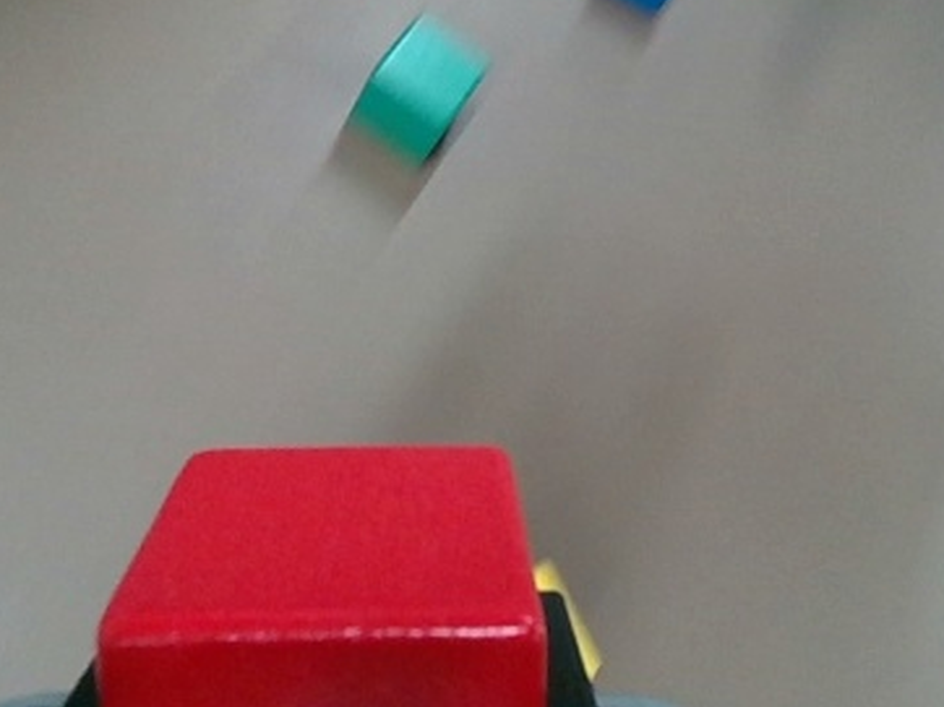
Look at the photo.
Q: Would it be correct to say the green cube at pixel (421, 82) sits farther from the lens than the red block at pixel (324, 635)?
A: yes
Q: Someone says the red block at pixel (324, 635) is nearer to the camera than the green cube at pixel (421, 82). Are they right?
A: yes
Q: If the items were listed from top to bottom as they appear in the image, would the green cube at pixel (421, 82) come before the red block at pixel (324, 635)?
A: yes
